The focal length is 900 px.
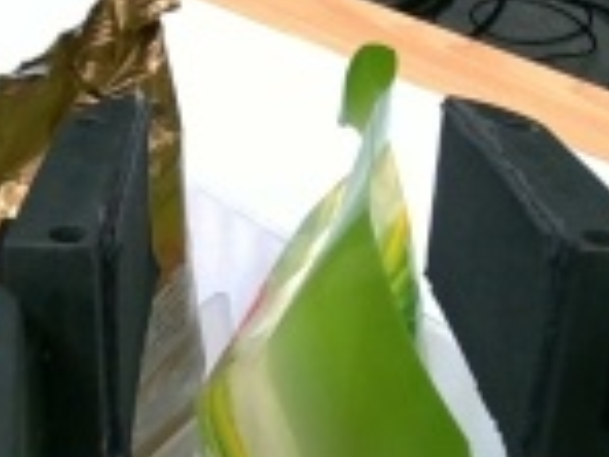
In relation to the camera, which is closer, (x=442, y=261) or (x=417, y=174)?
(x=442, y=261)

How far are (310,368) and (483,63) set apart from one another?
40.9 centimetres

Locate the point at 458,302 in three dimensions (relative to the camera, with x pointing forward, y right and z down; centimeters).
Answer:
(11.1, 1.8, 0.9)

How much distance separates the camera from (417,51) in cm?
52.8

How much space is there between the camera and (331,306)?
140mm

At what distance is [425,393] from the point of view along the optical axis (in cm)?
11.2

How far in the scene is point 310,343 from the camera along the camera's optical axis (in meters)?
0.142

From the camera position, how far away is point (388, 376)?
123mm

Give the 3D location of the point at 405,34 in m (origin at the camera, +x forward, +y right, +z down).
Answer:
(0.540, 0.060, -0.117)

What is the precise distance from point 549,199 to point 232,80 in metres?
0.398

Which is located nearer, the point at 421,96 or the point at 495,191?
the point at 495,191

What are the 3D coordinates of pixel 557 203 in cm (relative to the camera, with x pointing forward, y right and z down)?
(8.4, 2.3, -0.2)

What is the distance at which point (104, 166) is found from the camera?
0.087 meters

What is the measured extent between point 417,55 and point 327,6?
7.6 cm

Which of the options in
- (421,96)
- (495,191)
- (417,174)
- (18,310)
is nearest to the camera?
(18,310)

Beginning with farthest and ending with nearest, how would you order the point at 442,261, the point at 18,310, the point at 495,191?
the point at 442,261, the point at 495,191, the point at 18,310

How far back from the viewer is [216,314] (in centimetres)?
27.9

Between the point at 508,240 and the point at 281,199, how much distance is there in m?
0.318

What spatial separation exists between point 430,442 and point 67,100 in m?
0.095

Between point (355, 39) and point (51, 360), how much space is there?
0.478 meters

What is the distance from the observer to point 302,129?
0.442 metres

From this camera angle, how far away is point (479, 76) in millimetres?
511
